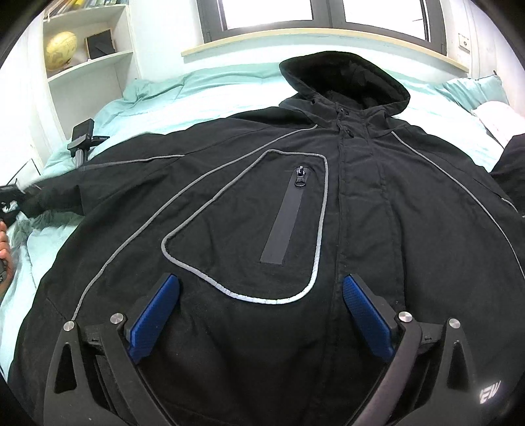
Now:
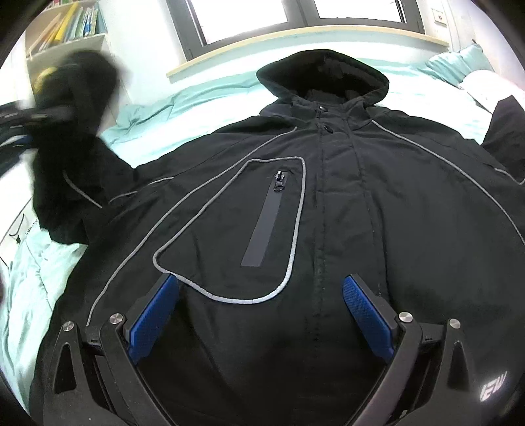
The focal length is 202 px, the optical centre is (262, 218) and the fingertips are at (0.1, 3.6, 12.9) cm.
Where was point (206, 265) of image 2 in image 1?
[221, 258]
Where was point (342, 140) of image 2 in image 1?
[362, 145]
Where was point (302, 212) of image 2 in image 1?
[325, 213]
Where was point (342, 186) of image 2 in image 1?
[364, 192]
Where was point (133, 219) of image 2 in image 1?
[137, 196]
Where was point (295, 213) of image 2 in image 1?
[318, 212]
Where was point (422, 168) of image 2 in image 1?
[437, 187]
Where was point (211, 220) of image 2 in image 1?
[227, 208]
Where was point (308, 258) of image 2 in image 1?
[332, 261]
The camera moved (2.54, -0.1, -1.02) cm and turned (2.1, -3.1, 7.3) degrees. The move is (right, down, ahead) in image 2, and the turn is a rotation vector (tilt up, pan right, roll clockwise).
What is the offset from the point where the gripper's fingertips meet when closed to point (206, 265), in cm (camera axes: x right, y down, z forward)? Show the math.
In image 1: (221, 258)
Lens distortion: small
Corrected for the turn = (221, 258) rotated by (-2.1, 3.1, -7.3) degrees = (238, 270)
Disparity in x = 238 - 206 = 32 px
Pixels from centre = 238 - 262 = -24 px
Depth = (focal length · move right - pixels from centre · move ahead) / disparity = (202 · 2.54 - (-24) · (-1.02)) / 32 = (513.08 - 24.48) / 32 = 488.6 / 32 = 15.3 cm
Right of the camera ≈ -4.4 cm
Down from the camera ≈ 3.7 cm
Offset = (right, down, depth) - fingertips = (-4.4, 3.7, 15.3) - (0.1, 3.6, 12.9) = (-4.5, 0.1, 2.4) cm
If I closed now, would that point be between the fingertips? no
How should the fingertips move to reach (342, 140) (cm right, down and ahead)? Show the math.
In image 1: (362, 145)
Lens distortion: too large to triangulate
Estimated depth ≈ 23.3 cm
Right of the camera ≈ 10.4 cm
Down from the camera ≈ -10.2 cm
Offset = (right, down, depth) - fingertips = (10.4, -10.2, 23.3) - (0.1, 3.6, 12.9) = (10.3, -13.8, 10.4) cm
If I closed now, would that point be between the fingertips? no
